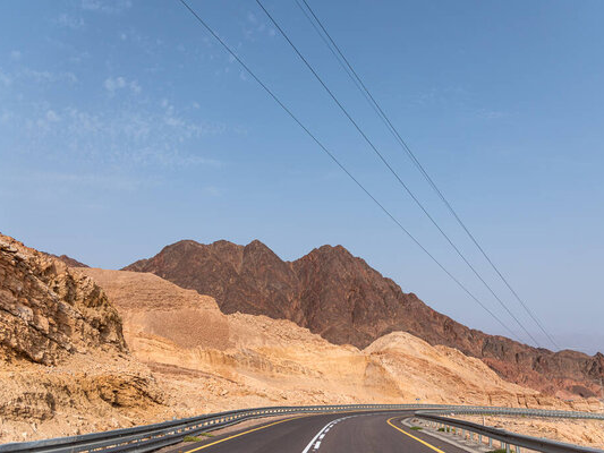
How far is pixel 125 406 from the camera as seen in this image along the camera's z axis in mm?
27499

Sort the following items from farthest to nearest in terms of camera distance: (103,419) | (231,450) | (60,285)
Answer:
(60,285) > (103,419) > (231,450)

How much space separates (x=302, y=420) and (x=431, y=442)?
698 inches

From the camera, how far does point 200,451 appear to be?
15424 mm

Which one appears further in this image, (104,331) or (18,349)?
(104,331)

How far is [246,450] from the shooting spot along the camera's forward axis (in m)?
15.7

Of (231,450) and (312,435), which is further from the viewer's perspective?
(312,435)

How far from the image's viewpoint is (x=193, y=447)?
16.5m

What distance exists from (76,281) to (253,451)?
24768 mm

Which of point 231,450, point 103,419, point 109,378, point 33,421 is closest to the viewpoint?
point 231,450

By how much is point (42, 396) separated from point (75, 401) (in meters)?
2.84

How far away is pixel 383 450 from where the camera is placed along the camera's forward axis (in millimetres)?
15973

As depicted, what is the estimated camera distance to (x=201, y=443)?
18.3 m

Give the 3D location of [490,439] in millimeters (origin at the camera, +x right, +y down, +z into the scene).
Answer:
(6367, 7227, 17185)

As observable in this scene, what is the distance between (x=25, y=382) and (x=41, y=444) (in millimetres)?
11327

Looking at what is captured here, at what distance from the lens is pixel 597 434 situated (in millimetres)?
46725

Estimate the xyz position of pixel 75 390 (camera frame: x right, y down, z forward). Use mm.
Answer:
(-10496, 7583, 23678)

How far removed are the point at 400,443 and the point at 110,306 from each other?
27978mm

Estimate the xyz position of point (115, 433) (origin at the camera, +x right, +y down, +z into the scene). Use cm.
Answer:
(-500, 553, 1367)

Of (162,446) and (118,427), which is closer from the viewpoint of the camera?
(162,446)

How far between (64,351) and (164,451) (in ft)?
47.7

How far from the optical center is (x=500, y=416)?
6468 centimetres

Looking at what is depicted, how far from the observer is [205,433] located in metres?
22.4
